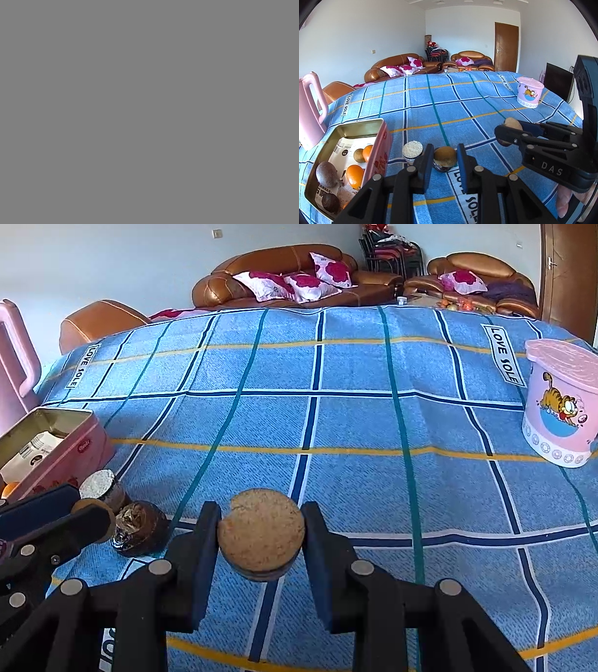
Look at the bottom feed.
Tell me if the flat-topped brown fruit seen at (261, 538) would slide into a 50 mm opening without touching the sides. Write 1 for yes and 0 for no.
1
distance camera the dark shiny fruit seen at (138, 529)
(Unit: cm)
approximately 17.1 cm
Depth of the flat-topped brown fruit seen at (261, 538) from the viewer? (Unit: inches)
approximately 4.0 in
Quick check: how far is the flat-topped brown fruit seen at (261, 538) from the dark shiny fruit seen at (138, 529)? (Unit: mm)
approximately 105 mm
